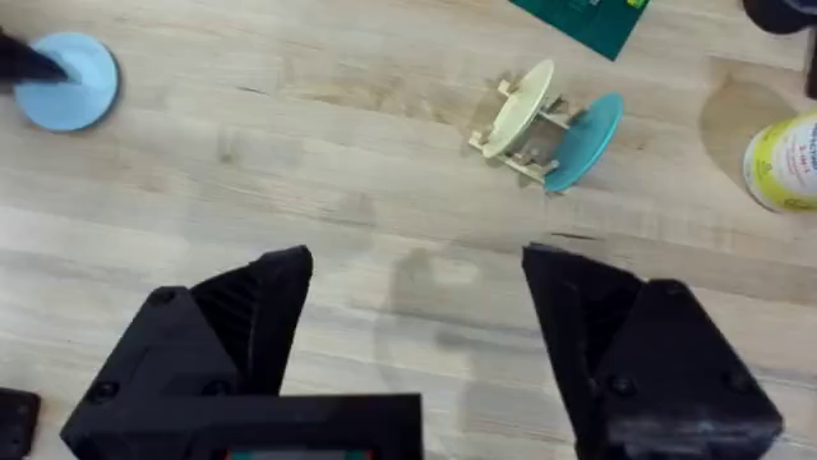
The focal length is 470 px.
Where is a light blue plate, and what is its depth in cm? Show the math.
Position in the image: (67, 106)
Opposite edges: (50, 129), (87, 36)
Size in pixels = √((87 − 50)² + (129 − 36)²) = 100 px
Real size ≈ 11.5 cm
Distance = focal length × real size / size in pixels = 470 × 11.5 / 100 = 54.0 cm
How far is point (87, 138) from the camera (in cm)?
53.6
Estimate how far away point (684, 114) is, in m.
0.545
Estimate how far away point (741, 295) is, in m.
0.530
